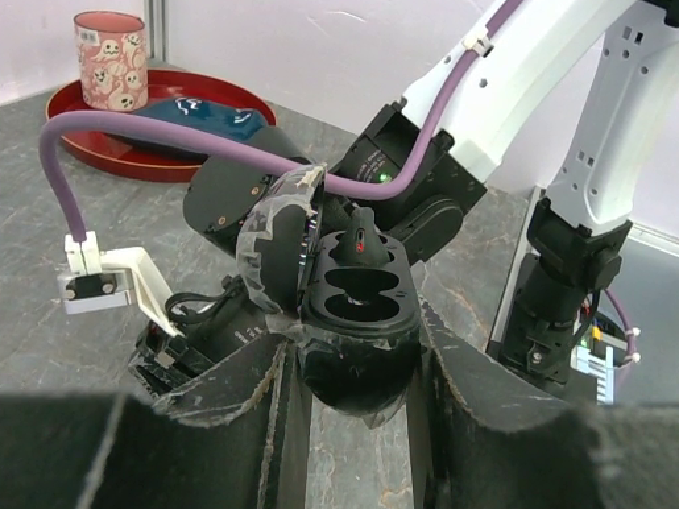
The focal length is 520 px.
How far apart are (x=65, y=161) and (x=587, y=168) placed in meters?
0.585

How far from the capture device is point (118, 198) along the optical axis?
0.602 m

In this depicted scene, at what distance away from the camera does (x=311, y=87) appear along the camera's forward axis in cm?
87.4

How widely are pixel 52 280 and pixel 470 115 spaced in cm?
41.0

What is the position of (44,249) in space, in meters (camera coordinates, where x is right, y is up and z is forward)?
(-0.290, 0.005, 0.520)

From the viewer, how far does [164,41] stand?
3.140 ft

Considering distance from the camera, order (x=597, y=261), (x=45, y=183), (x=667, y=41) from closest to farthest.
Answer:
(x=667, y=41)
(x=597, y=261)
(x=45, y=183)

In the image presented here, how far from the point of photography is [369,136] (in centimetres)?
32.2

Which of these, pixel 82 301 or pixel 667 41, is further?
pixel 667 41

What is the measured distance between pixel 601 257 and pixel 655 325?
0.203 metres

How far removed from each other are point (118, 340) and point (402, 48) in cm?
58.3

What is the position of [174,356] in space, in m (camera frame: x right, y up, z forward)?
(-0.089, -0.055, 0.287)

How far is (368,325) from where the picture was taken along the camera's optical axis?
9.5 cm

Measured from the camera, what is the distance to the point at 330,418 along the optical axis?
430 mm

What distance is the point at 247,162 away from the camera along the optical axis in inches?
8.47

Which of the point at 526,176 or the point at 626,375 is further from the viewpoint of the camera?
the point at 526,176

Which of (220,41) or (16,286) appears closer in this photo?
(16,286)

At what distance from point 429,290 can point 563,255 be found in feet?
0.501

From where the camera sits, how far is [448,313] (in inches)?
21.71

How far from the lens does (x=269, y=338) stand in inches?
4.32

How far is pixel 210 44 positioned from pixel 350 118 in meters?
0.292

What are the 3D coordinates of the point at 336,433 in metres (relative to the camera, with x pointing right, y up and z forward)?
(-0.002, -0.143, 0.420)

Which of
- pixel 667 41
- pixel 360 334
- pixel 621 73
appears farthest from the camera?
pixel 621 73
